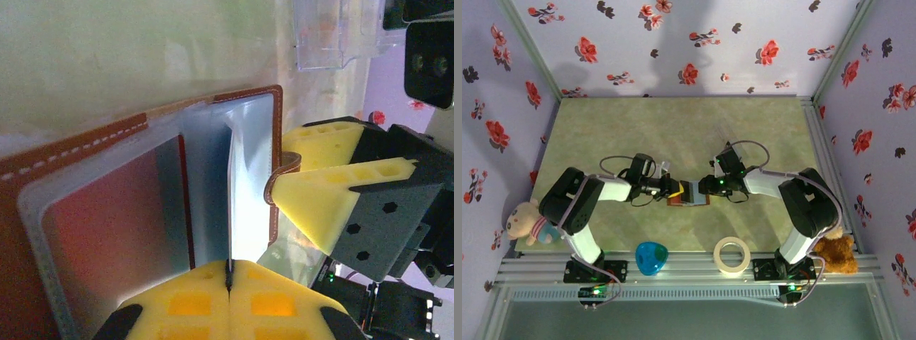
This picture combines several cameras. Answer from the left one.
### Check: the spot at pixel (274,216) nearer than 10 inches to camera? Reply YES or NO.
YES.

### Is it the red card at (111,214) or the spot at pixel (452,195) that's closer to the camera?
The red card at (111,214).

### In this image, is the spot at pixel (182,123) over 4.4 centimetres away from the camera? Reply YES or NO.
YES.

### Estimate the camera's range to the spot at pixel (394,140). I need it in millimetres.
173 millimetres.

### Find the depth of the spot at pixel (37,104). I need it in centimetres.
6.6 centimetres.

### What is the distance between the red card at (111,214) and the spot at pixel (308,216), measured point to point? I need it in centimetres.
8.8 centimetres.

